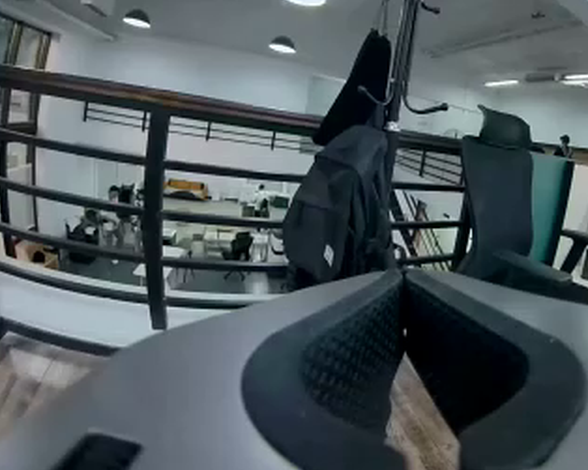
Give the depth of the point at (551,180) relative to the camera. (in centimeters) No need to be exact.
The depth is 116cm.
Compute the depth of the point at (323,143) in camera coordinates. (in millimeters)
677mm.
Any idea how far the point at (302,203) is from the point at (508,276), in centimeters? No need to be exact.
I get 63cm.
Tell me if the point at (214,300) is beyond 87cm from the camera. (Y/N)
Y
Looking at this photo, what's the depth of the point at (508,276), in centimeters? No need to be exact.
Estimated at 71cm.
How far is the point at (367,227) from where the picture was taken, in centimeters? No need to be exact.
Maybe 58cm.
